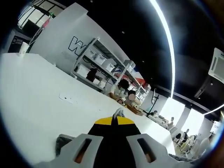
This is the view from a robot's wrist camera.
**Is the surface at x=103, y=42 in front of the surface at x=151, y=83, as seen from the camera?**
Yes.

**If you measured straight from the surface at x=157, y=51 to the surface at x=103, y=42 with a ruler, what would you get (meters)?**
2.05 m.

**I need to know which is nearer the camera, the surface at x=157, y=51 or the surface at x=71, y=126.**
The surface at x=71, y=126.

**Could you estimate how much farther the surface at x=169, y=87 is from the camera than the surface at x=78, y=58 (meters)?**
1.46 m.

